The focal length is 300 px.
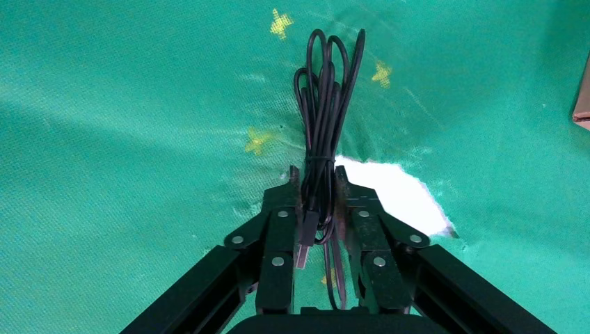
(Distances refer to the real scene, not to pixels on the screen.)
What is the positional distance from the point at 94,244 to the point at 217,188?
75 millimetres

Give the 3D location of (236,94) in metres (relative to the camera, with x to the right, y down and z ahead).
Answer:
(-0.037, -0.047, 0.185)

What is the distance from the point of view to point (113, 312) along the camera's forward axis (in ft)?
0.576

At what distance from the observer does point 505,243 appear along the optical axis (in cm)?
23.3

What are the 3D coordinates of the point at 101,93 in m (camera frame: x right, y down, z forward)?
(-0.110, -0.043, 0.170)

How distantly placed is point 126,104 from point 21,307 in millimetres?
126

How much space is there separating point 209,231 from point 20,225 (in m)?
0.100

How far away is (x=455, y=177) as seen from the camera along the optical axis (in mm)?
221

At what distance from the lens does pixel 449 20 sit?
215 millimetres

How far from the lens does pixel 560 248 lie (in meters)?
0.246

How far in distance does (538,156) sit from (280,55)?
0.216 metres

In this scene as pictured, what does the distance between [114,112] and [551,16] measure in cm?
32.1

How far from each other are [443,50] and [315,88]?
10.4 cm

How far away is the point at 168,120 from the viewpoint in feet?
0.583

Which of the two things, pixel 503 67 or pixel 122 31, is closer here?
pixel 122 31

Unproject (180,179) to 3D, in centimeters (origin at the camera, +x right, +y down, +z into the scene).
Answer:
(-6.9, 0.5, 18.0)

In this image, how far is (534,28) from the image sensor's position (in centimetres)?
23.2

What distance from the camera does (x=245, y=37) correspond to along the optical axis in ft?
0.608

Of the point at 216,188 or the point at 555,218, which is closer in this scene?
the point at 216,188

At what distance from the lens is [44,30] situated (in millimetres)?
163
